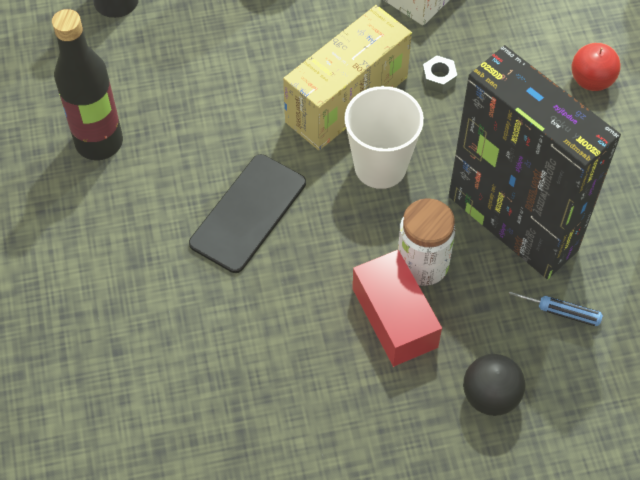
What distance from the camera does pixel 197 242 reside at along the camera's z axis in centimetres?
148.7

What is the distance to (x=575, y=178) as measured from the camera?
128.7cm

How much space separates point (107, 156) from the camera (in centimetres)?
155.2

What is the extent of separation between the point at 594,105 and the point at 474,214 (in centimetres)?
23.1

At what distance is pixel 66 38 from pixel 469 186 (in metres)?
0.484

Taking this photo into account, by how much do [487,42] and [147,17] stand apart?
0.446 meters

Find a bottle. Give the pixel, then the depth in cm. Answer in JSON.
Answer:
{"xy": [85, 91], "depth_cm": 143.3}

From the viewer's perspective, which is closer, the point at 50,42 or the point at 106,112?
the point at 106,112

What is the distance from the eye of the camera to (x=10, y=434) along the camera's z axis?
4.525 ft

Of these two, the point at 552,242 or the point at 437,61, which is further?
the point at 437,61

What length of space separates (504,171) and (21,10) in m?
0.697

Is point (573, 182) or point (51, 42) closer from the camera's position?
point (573, 182)

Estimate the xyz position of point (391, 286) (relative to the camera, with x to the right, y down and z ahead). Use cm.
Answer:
(8.0, 5.2, 141.0)

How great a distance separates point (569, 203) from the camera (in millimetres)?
1327

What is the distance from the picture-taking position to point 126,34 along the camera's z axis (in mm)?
1650

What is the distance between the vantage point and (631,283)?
1469 millimetres

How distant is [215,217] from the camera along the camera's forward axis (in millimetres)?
1504

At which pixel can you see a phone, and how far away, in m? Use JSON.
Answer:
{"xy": [247, 213], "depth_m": 1.507}

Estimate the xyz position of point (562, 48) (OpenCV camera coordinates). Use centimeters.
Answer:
(31.3, -24.8, 163.8)
